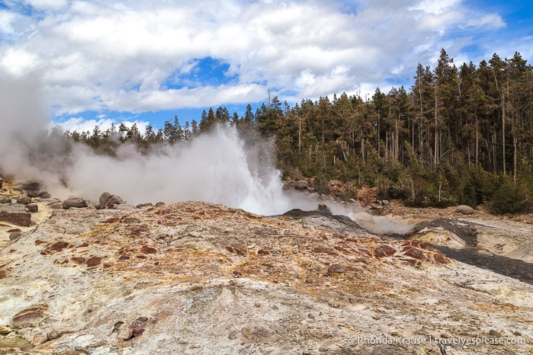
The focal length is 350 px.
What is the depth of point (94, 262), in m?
7.625
